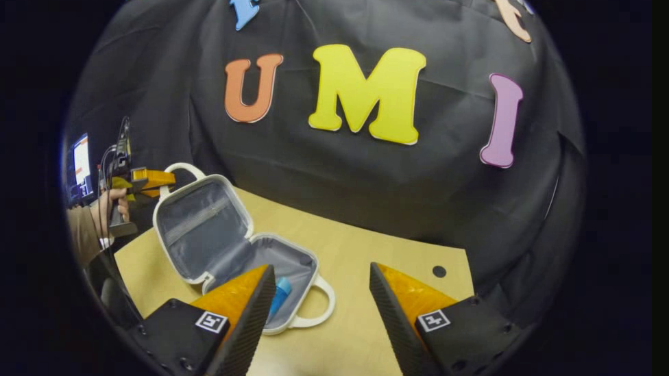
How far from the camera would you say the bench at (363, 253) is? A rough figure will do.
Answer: Approximately 0.70 m.
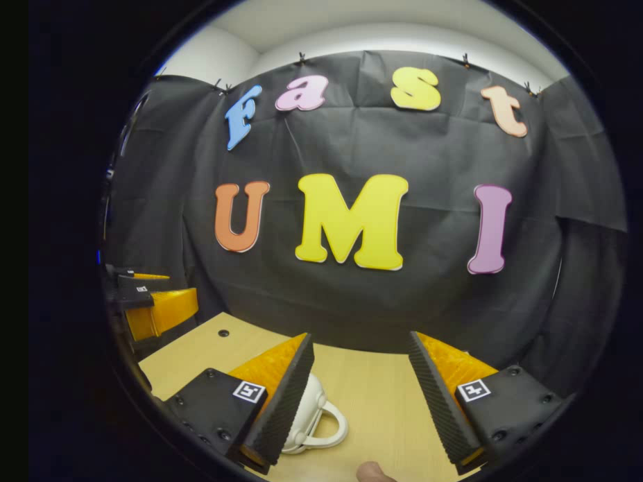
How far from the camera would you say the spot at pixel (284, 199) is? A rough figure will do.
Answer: Approximately 0.81 m.
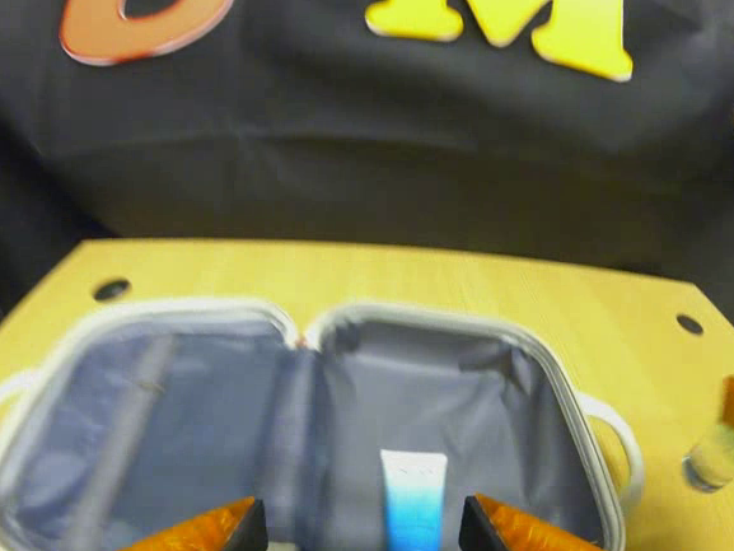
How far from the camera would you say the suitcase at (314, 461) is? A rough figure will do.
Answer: Approximately 0.23 m.
